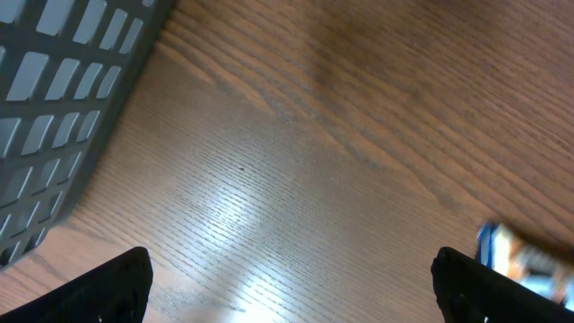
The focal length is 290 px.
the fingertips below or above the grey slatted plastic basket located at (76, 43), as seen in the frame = below
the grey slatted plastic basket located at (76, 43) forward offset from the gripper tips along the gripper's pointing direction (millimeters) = 94
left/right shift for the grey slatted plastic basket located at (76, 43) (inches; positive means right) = -4.4
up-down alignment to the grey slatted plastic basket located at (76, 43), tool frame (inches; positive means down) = -2.4
